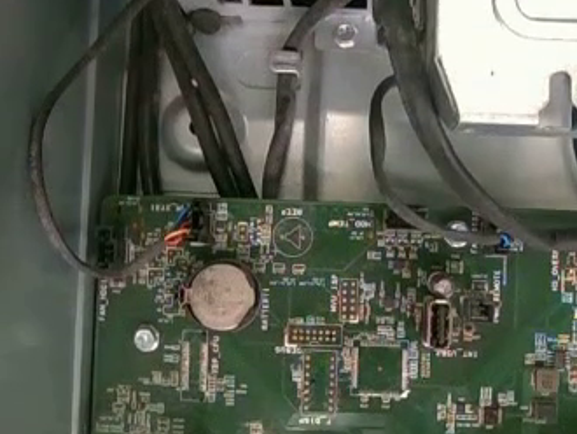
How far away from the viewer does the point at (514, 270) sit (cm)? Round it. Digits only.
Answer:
21
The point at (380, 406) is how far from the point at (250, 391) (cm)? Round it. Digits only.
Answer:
4
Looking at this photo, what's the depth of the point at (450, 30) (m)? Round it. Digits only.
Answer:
0.13
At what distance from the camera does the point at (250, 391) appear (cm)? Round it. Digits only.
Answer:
21
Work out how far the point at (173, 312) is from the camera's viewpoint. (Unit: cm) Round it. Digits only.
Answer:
22
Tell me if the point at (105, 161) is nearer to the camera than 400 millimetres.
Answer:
Yes
